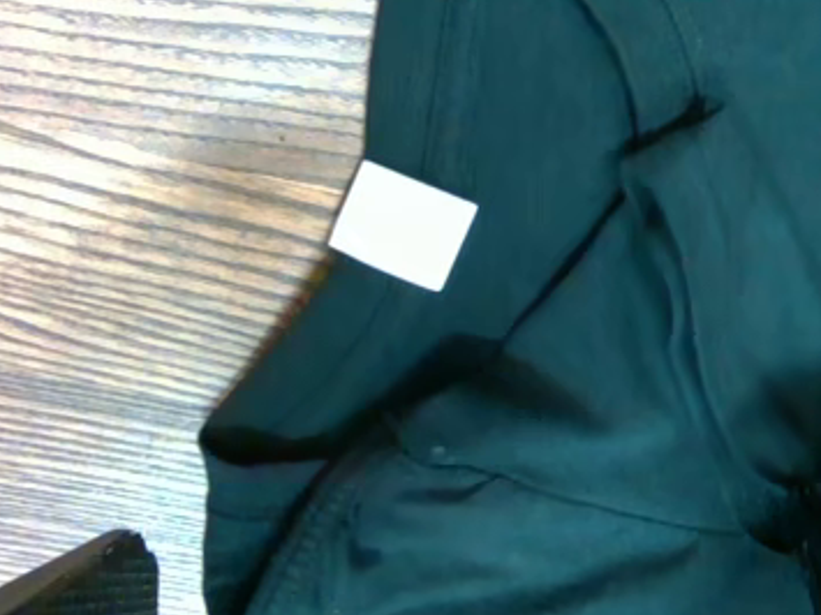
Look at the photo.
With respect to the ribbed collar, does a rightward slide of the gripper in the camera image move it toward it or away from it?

toward it

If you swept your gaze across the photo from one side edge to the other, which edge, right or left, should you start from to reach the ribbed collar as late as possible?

left

